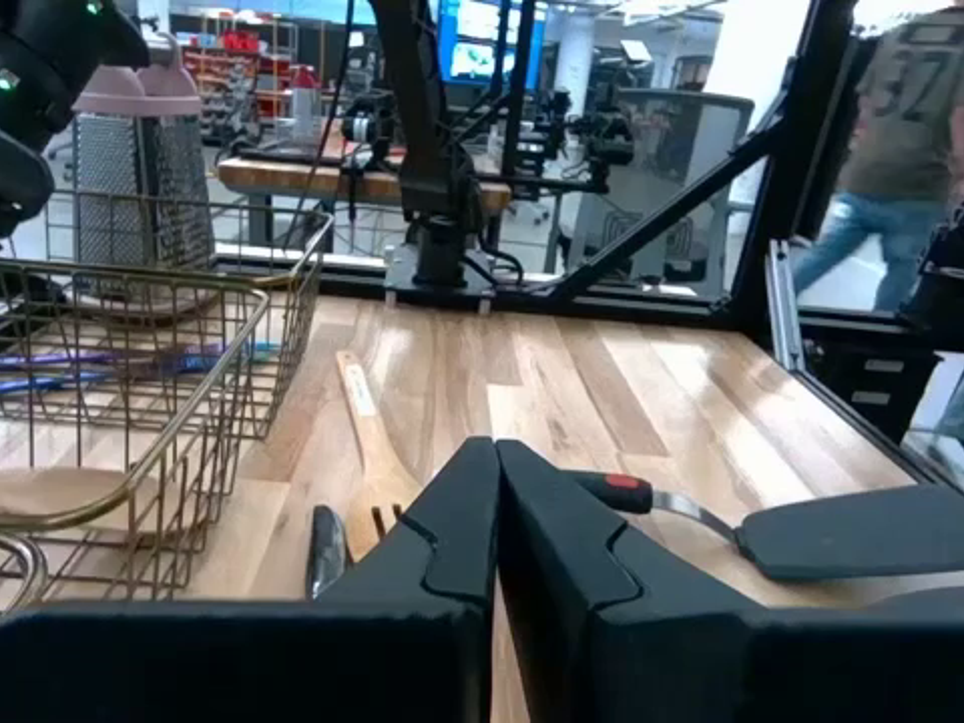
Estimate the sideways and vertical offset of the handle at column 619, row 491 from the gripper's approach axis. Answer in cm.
right 9.7 centimeters and down 14.7 centimeters
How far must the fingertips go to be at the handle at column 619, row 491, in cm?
30.1 centimeters
